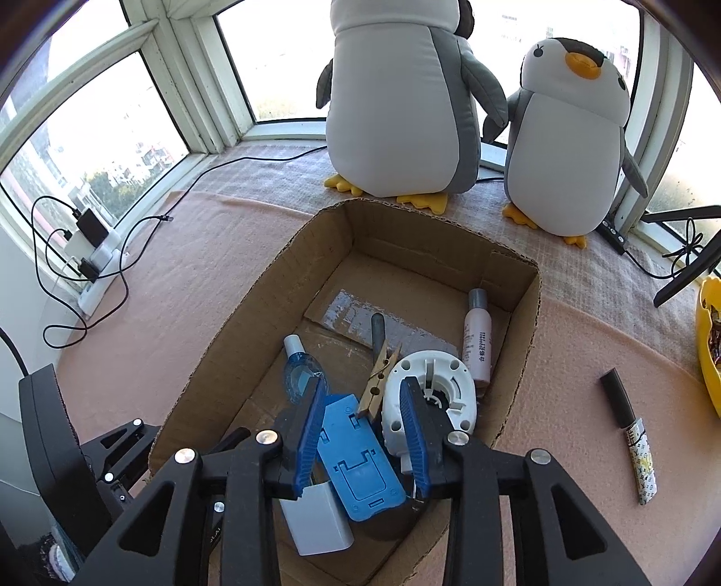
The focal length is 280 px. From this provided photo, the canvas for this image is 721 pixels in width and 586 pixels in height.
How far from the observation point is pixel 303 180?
34.5 cm

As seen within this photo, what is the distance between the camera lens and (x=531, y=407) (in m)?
0.17

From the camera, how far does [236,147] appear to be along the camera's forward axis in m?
0.46

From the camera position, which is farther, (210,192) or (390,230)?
(210,192)

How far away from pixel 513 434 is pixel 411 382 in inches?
4.60

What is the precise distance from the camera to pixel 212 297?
26.6cm

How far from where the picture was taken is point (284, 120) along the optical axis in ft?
1.41

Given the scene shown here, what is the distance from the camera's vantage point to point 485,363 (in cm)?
16.7

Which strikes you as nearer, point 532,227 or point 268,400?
point 268,400

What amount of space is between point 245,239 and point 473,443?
0.31m

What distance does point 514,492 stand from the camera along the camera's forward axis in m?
0.06

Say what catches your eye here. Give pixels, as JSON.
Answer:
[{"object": "slick pen", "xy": [628, 426]}]

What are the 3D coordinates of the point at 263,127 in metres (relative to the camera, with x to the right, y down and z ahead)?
(-0.201, -0.377, 0.448)

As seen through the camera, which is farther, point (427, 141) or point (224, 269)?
point (224, 269)

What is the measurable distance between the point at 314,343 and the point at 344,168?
7.87 inches

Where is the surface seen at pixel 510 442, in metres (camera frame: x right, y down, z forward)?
(0.106, 0.092, 0.163)

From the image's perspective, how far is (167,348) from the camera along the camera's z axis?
0.804 feet

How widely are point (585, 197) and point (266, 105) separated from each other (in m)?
0.55
